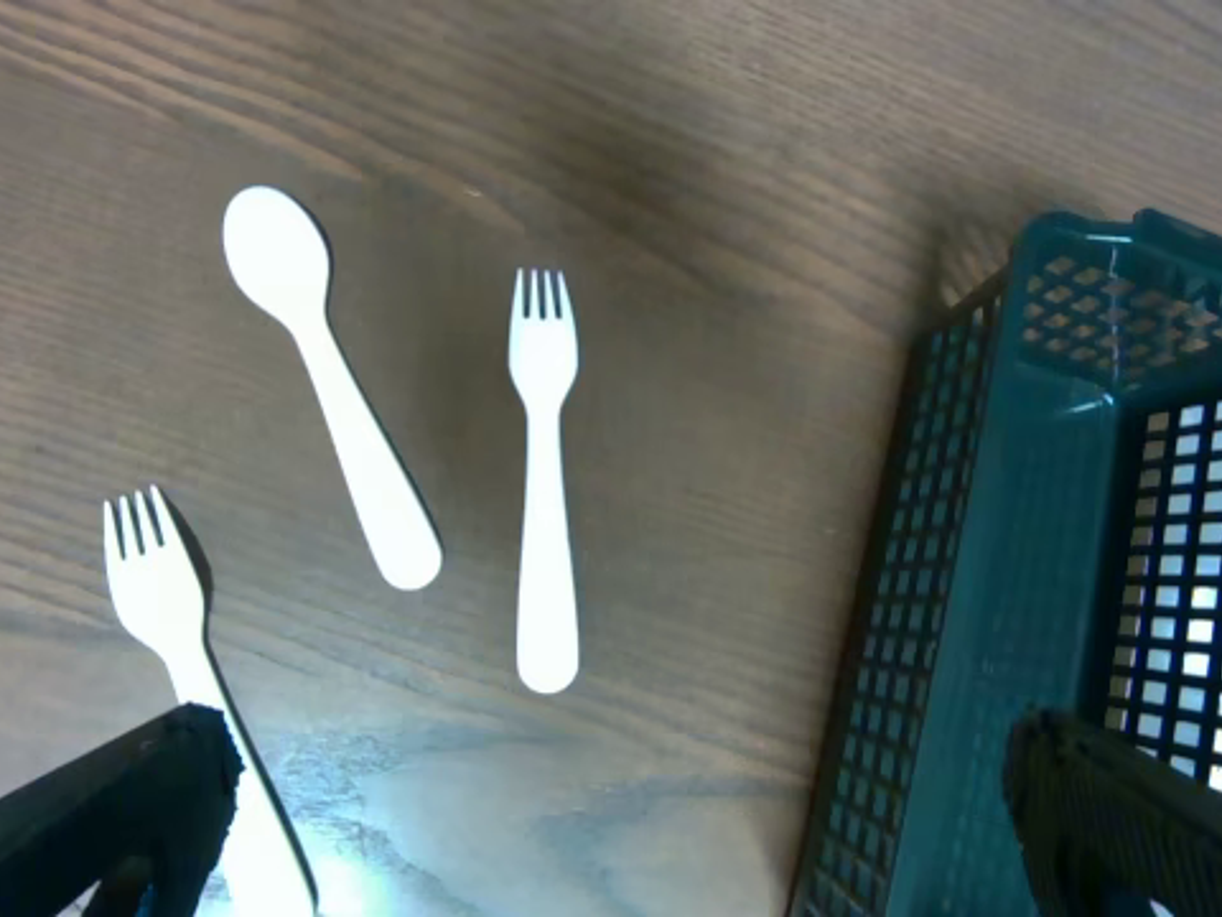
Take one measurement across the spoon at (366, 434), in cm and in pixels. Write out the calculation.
Actual size ≈ 16.0 cm
Opposite edges: (244, 190), (437, 575)
Size in pixels = √((437 − 244)² + (575 − 190)²) = 431 px
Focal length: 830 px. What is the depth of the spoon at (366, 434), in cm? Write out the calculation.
Distance from the camera = focal length × actual size / size in pixels = 830 × 16.0 / 431 = 30.8 cm
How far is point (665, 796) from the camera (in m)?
0.30
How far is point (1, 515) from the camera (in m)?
0.28
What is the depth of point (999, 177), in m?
0.37
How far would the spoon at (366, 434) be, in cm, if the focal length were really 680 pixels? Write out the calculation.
Distance from the camera = focal length × actual size / size in pixels = 680 × 16.0 / 431 = 25.2 cm
